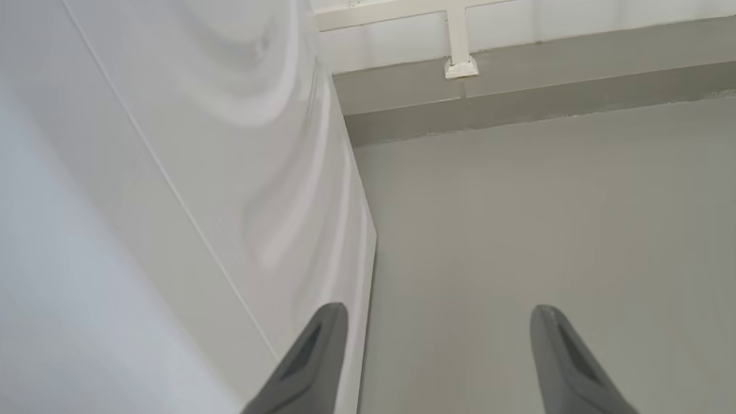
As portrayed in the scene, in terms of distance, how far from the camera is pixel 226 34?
1.108 ft

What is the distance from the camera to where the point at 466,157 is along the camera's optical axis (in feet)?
2.83

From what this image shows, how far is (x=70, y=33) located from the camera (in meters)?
0.20

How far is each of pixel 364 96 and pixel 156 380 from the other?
853 mm

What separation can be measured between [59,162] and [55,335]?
0.349 feet

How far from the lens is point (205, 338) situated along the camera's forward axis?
0.827 ft

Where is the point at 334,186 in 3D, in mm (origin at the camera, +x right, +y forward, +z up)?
(-36, 550, 21)

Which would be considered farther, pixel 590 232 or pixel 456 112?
pixel 456 112

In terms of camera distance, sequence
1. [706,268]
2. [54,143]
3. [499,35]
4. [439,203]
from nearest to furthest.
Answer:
1. [54,143]
2. [706,268]
3. [439,203]
4. [499,35]

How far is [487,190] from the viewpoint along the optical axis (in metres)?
0.77

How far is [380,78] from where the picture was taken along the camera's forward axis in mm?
1094

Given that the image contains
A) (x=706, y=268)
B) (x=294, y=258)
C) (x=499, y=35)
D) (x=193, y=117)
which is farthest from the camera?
(x=499, y=35)

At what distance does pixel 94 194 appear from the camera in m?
0.20

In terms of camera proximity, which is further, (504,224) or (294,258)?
(504,224)

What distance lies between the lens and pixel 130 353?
0.24 meters

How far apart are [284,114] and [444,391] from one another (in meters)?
0.33

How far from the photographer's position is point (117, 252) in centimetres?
20.8

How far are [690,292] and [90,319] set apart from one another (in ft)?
1.94

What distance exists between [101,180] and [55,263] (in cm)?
4.3

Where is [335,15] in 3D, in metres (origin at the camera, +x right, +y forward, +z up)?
(-0.059, 1.026, 0.379)

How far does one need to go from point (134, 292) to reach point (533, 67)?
933mm

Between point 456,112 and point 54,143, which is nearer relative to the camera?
point 54,143

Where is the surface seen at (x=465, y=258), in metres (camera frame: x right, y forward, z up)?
(0.140, 0.658, -0.073)
